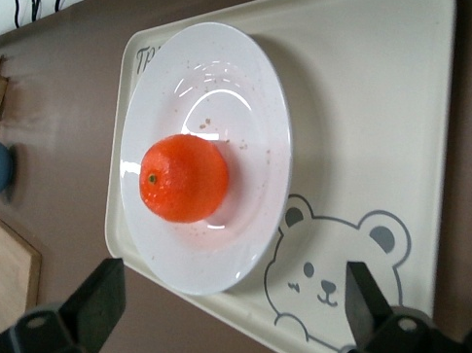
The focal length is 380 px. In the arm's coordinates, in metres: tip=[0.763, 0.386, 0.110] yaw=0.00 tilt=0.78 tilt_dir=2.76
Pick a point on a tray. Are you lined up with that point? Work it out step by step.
Tray: at (378, 92)
Where the gripper would land if lowered straight down: (359, 241)
Offset right in the image: about 0.018 m
Offset up in the image: about 0.096 m
Image right, in the arm's axes = (cos(yaw), sin(yaw)) = (cos(0.00), sin(0.00)) = (1.000, 0.000)
Image up, in the arm's axes = (-sin(yaw), cos(yaw)) = (0.000, 1.000)
Move = offset right * image right + offset up * image up = 0.018 * (1.000, 0.000) + 0.096 * (0.000, 1.000) = (0.018, 0.096) m
Target = tip + move = (0.763, 0.386) + (0.018, 0.096) = (0.781, 0.482) m
Length of the move = sqrt(0.018^2 + 0.096^2) = 0.098 m
Lined up (within 0.02 m)? 0.098 >= 0.02, so no
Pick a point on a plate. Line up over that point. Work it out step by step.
Plate: at (241, 92)
Where the gripper would land if lowered straight down: (359, 241)
Offset right in the image: about -0.094 m
Offset up in the image: about 0.114 m
Image right, in the arm's axes = (cos(yaw), sin(yaw)) = (cos(0.00), sin(0.00)) = (1.000, 0.000)
Image up, in the arm's axes = (-sin(yaw), cos(yaw)) = (0.000, 1.000)
Move = offset right * image right + offset up * image up = -0.094 * (1.000, 0.000) + 0.114 * (0.000, 1.000) = (-0.094, 0.114) m
Target = tip + move = (0.763, 0.386) + (-0.094, 0.114) = (0.669, 0.500) m
Length of the move = sqrt((-0.094)^2 + 0.114^2) = 0.148 m
Lined up already (within 0.02 m)? 0.148 >= 0.02, so no
